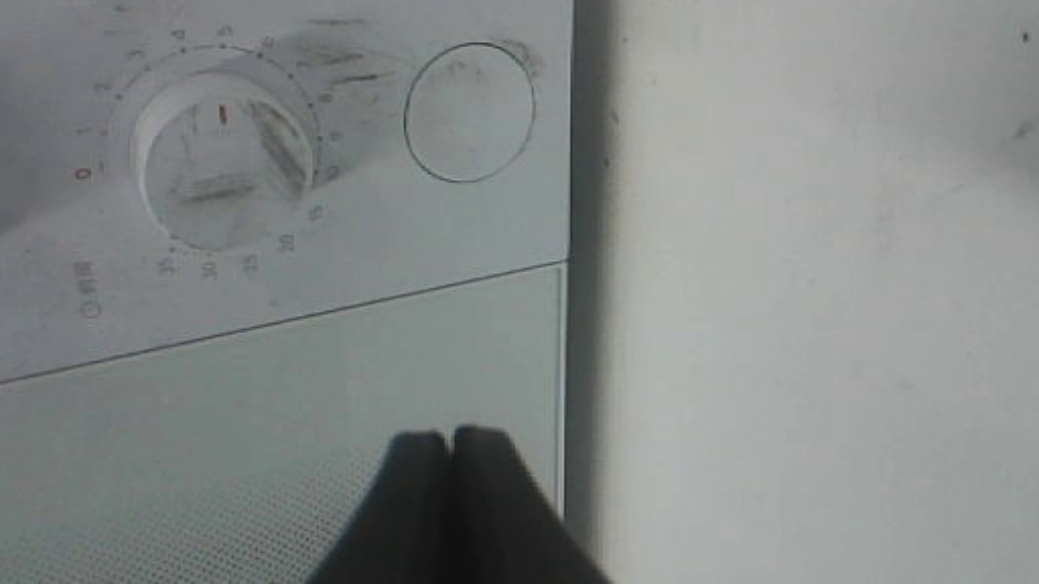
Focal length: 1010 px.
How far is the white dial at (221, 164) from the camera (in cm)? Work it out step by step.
Physical size: about 3.8 cm
Opposite edges: (155, 98), (282, 225)
Size in the image = sqrt((282 - 155)^2 + (225 - 98)^2) = 180 px
Depth = focal length * physical size / size in the image = 1010 * 3.8 / 180 = 21.3 cm
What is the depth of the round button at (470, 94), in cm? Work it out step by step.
Physical size: about 3.4 cm
Opposite edges: (470, 45), (470, 181)
Size in the image = 181 - 45 = 136 px
Depth = focal length * physical size / size in the image = 1010 * 3.4 / 136 = 25.2 cm
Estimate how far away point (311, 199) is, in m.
0.243
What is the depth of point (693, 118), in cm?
24.3
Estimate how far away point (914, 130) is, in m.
0.182
